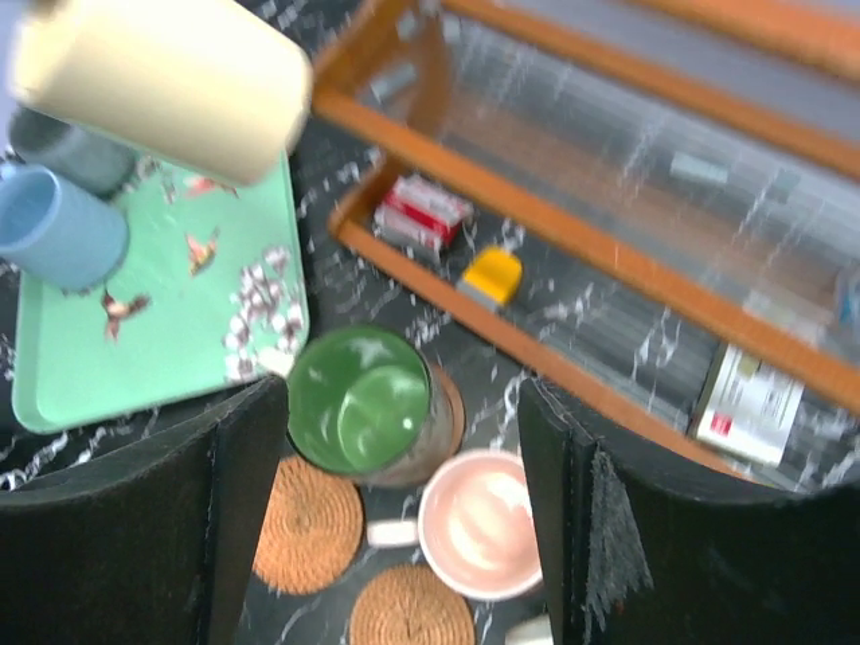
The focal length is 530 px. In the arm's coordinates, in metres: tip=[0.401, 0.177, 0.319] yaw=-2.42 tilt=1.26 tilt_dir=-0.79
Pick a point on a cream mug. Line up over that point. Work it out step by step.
Cream mug: at (473, 530)
Going straight down, the gripper lands at: (475, 472)
Offset right in the image ≈ -0.008 m
Offset up in the image ≈ -0.037 m
Image right, in the arm's axes = (cos(yaw), sin(yaw)) = (cos(-2.42), sin(-2.42)) = (-0.751, -0.661)
Image up, in the arm's axes = (-sin(yaw), cos(yaw)) = (0.661, -0.751)
Move = offset right × image right + offset up × image up = -0.008 × (-0.751, -0.661) + (-0.037) × (0.661, -0.751) = (-0.018, 0.033) m
Target = tip + move = (0.401, 0.177) + (-0.018, 0.033) = (0.383, 0.210) m
Distance to move = √((-0.018)² + 0.033²) = 0.038 m
Lined up to begin with (within 0.02 m)? 0.038 ≥ 0.02, so no
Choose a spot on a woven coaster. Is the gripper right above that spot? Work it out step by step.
Woven coaster: at (405, 608)
Going straight down, the gripper lands at: (475, 472)
Offset right in the image ≈ -0.064 m
Offset up in the image ≈ -0.091 m
Image right, in the arm's axes = (cos(yaw), sin(yaw)) = (cos(-2.42), sin(-2.42)) = (-0.751, -0.661)
Image up, in the arm's axes = (-sin(yaw), cos(yaw)) = (0.661, -0.751)
Move = offset right × image right + offset up × image up = -0.064 × (-0.751, -0.661) + (-0.091) × (0.661, -0.751) = (-0.012, 0.111) m
Target = tip + move = (0.401, 0.177) + (-0.012, 0.111) = (0.389, 0.288) m
Distance to move = √((-0.012)² + 0.111²) = 0.112 m
Lined up (within 0.02 m)? 0.112 ≥ 0.02, so no
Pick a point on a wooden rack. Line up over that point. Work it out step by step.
Wooden rack: at (371, 46)
Going straight down, the gripper lands at: (475, 472)
Offset right in the image ≈ -0.056 m
Offset up in the image ≈ 0.298 m
Image right, in the arm's axes = (cos(yaw), sin(yaw)) = (cos(-2.42), sin(-2.42)) = (-0.751, -0.661)
Image up, in the arm's axes = (-sin(yaw), cos(yaw)) = (0.661, -0.751)
Move = offset right × image right + offset up × image up = -0.056 × (-0.751, -0.661) + 0.298 × (0.661, -0.751) = (0.239, -0.187) m
Target = tip + move = (0.401, 0.177) + (0.239, -0.187) = (0.640, -0.010) m
Distance to move = √(0.239² + (-0.187)²) = 0.303 m
Lined up to begin with (within 0.02 m)? 0.303 ≥ 0.02, so no
